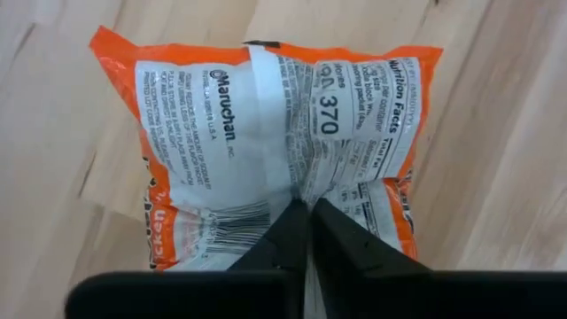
Is the orange ramen packet located at (275, 142) further away from the camera than the surface at (87, 41)?
=> no
checking depth order, the surface at (470, 89) or the surface at (355, 119) nearer the camera? Tell me briefly.
=> The surface at (355, 119), it seems.
Could you estimate how far the surface at (467, 260) is from the camera? Tell me briefly.
=> The camera is 13.1 cm from the surface at (467, 260).
Which lies at the greater depth: the surface at (221, 176) or the surface at (337, 291)? Tell me briefly.
=> The surface at (221, 176), by depth.
